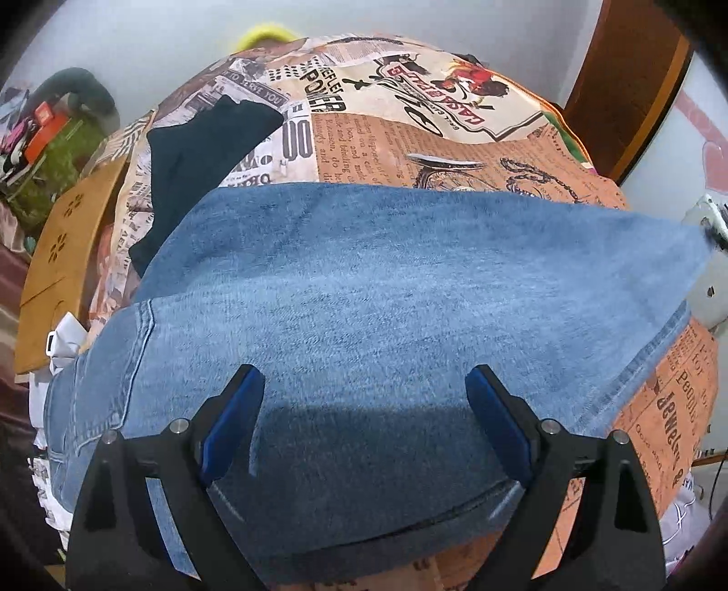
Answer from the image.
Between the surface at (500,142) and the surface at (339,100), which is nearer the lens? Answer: surface at (339,100)
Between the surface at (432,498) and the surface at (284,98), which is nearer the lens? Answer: surface at (432,498)
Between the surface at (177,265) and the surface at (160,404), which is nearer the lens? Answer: surface at (160,404)
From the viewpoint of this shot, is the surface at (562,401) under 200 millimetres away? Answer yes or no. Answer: yes
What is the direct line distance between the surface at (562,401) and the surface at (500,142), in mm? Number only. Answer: 384
